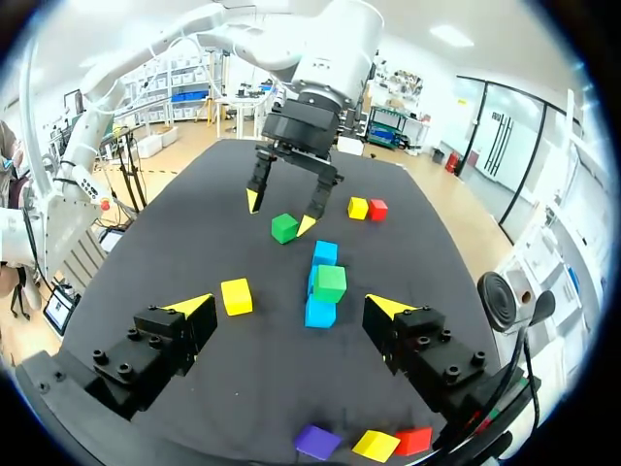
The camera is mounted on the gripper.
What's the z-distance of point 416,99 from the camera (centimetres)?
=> I'd estimate 330.1 cm.
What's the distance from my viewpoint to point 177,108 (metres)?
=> Roughly 3.494 m from the viewpoint.
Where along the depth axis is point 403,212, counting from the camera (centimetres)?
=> It's 43.6 cm away.
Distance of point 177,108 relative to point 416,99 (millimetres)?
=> It comes to 5350 mm.
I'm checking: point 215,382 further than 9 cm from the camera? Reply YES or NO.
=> YES.
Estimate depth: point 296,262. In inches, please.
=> Depth: 11.5 in.
